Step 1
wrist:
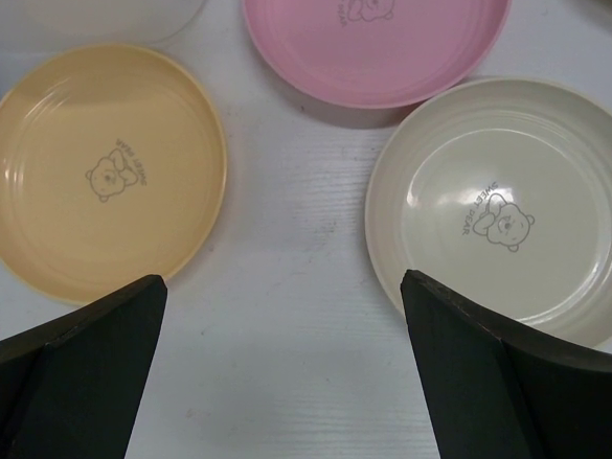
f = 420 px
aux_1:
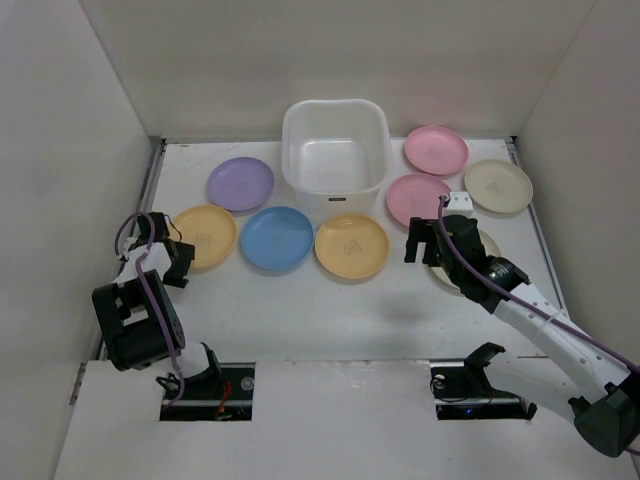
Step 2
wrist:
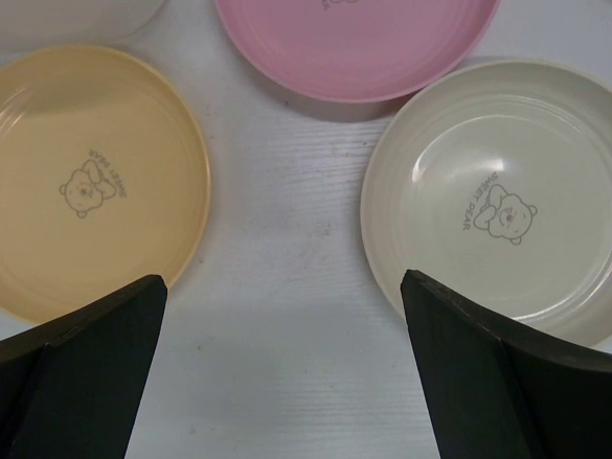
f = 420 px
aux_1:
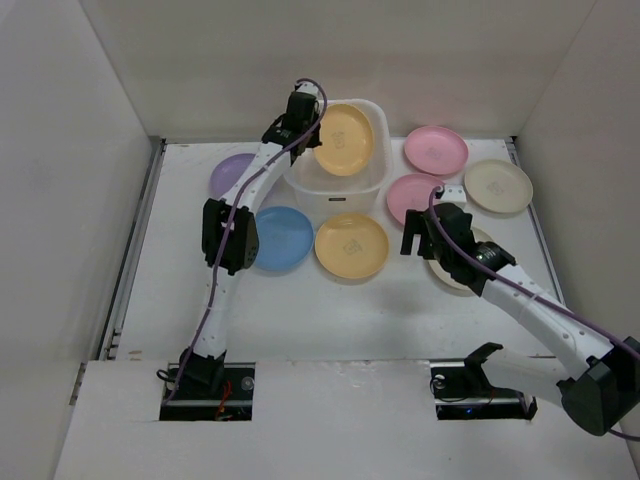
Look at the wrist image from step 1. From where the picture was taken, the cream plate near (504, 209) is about 30 cm away.
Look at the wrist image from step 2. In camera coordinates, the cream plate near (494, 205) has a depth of 29 cm.
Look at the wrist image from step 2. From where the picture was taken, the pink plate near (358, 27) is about 30 cm away.
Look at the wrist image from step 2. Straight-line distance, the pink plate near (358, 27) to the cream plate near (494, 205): 16 cm.
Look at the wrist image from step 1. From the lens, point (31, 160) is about 32 cm away.
